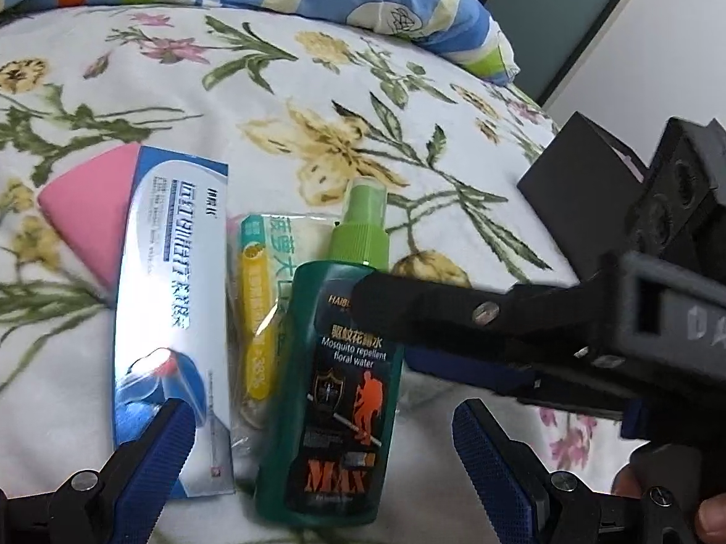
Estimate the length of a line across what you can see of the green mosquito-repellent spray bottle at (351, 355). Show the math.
Real span ≈ 4.7 cm
Edges: (283, 344), (401, 363)
Span in pixels = √((401 − 283)² + (363 − 344)²) = 120 px
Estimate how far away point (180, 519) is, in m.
0.117
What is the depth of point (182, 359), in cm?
12.2
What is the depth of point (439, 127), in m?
0.371
